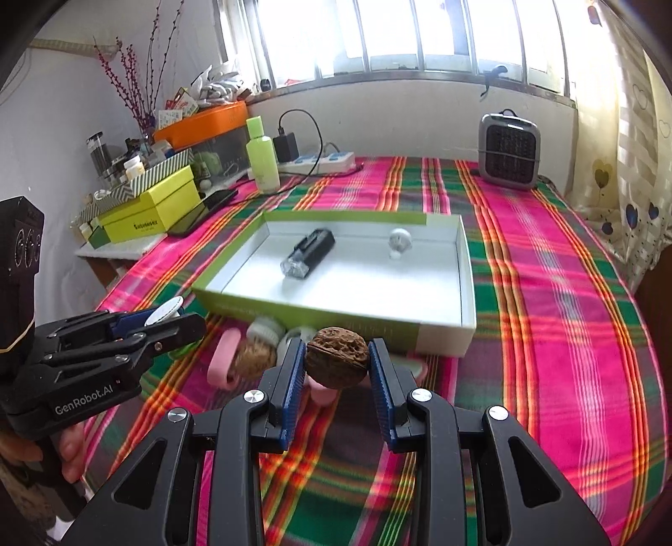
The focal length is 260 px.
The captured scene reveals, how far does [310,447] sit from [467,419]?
4.31 inches

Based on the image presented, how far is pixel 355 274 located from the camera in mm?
253

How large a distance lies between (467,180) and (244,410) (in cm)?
48.9

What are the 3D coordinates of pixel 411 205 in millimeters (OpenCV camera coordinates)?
(112, -110, 348)

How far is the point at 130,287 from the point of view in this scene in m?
0.318

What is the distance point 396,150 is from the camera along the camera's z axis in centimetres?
61.1

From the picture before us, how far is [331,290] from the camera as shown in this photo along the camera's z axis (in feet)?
0.791

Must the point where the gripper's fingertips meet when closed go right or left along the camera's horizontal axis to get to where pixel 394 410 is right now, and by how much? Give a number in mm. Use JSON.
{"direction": "right", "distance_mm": 18}

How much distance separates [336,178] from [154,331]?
1.427 ft

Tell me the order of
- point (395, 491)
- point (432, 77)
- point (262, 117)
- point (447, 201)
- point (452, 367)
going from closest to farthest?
point (395, 491), point (452, 367), point (447, 201), point (432, 77), point (262, 117)

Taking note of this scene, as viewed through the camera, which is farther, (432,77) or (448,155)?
(448,155)

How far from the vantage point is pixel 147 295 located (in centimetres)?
29.3

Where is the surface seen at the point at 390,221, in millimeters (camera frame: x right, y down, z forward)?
(62, -66, 274)

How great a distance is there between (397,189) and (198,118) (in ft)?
1.732

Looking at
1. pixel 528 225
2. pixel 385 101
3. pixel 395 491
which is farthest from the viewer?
pixel 385 101

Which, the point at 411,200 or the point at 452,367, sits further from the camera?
the point at 411,200

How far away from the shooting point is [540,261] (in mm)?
223

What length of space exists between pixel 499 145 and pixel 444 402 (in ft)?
1.481

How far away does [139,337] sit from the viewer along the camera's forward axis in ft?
0.353

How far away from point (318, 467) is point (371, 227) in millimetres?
241

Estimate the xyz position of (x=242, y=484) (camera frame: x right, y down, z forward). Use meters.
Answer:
(-0.021, 0.047, 0.043)

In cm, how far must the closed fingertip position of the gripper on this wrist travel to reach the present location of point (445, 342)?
8.1

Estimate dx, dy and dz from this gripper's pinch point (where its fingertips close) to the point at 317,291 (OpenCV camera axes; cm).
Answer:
(-1.6, -2.8, 11.4)

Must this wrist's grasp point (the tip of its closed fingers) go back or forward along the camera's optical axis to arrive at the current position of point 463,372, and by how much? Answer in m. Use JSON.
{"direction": "forward", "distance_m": 0.029}

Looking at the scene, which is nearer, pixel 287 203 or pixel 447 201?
pixel 447 201

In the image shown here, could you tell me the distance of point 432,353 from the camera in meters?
0.172

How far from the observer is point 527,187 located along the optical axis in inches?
13.71
